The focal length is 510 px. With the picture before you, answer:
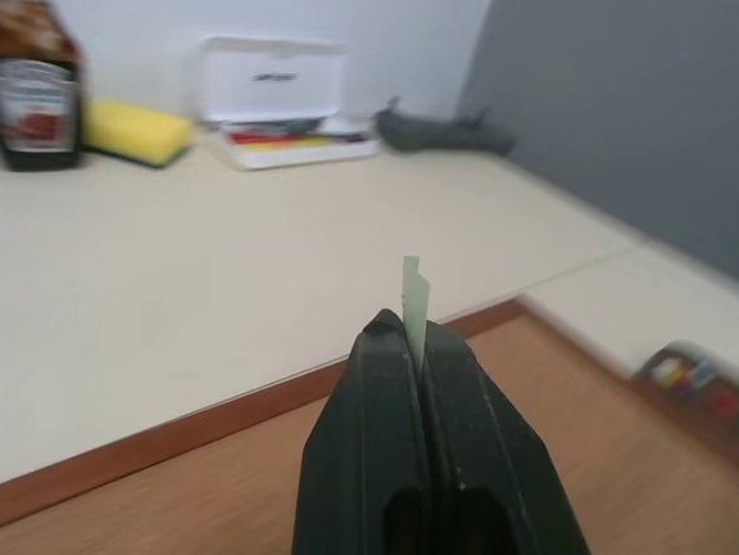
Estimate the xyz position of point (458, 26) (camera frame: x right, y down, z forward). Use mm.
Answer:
(148, -418, 839)

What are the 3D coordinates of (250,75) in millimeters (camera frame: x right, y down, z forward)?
(-152, -259, 643)

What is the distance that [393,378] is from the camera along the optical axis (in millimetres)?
73

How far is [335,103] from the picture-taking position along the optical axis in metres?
0.753

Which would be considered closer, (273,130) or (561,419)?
(561,419)

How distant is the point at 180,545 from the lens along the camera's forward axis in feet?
0.631

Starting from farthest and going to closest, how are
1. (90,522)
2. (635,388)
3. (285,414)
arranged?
(635,388)
(285,414)
(90,522)

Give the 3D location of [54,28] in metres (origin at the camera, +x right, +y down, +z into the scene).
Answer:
(-0.260, -0.206, 0.410)

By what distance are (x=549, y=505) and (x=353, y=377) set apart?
1.24 inches

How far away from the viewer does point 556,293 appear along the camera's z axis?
1.536 ft

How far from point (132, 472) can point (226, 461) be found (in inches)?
1.57

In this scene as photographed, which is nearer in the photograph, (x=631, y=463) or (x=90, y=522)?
(x=90, y=522)

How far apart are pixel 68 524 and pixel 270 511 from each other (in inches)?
3.08

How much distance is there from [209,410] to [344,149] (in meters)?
0.454

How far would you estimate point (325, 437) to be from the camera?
68 mm

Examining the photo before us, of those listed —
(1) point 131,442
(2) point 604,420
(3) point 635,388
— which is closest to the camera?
(1) point 131,442

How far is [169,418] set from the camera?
0.843 ft

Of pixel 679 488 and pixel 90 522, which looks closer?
pixel 90 522

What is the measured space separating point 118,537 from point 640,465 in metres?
0.271

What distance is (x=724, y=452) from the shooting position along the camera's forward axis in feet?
1.007

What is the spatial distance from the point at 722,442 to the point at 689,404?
0.036 meters

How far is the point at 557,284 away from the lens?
0.485 metres

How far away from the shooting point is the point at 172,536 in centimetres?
19.5
